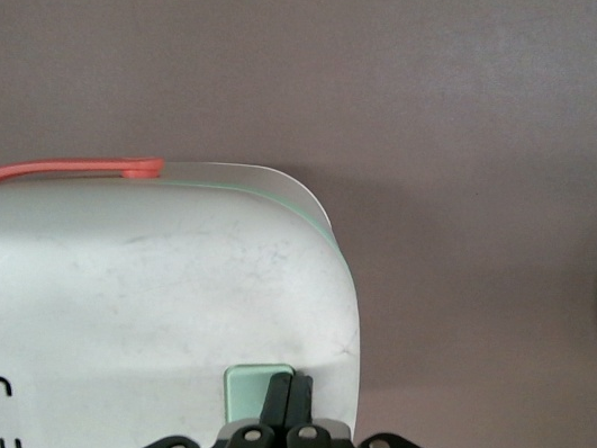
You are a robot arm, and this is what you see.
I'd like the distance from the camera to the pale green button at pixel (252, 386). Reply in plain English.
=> Close to 6.1 in.
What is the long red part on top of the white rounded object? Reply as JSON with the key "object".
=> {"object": "handle"}
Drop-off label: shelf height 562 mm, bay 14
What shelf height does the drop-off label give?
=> 562 mm
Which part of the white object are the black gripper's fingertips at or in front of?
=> the pale green square part
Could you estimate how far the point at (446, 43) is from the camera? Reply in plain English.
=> Somewhere near 11.9 in.
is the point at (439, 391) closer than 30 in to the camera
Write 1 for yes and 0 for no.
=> 1
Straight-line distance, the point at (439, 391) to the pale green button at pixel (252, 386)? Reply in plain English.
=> My estimate is 10.4 in.
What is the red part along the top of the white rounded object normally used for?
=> lifting or carrying it
